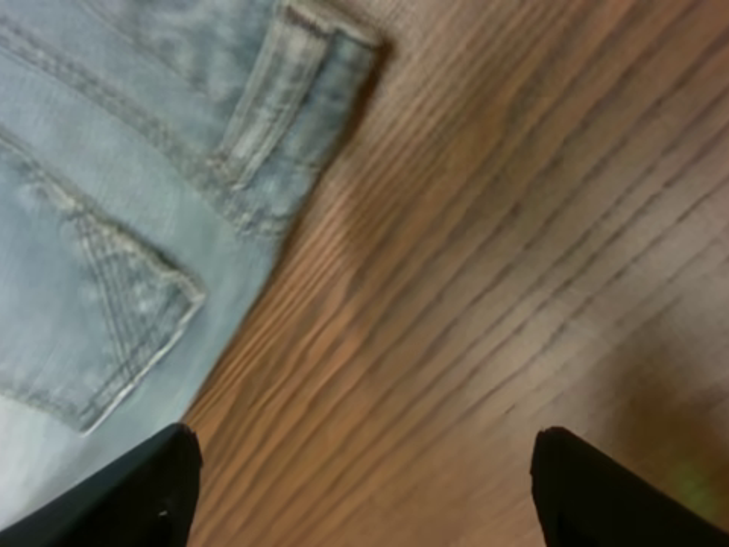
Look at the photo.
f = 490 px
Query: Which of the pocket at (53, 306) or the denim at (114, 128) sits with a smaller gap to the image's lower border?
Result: The pocket
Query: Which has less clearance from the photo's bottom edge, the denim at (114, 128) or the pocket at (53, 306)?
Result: The pocket
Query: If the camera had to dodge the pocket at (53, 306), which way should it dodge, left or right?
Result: Right
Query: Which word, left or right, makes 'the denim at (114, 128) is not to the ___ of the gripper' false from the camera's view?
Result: Left
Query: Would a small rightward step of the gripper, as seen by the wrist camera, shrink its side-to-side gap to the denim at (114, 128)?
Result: No
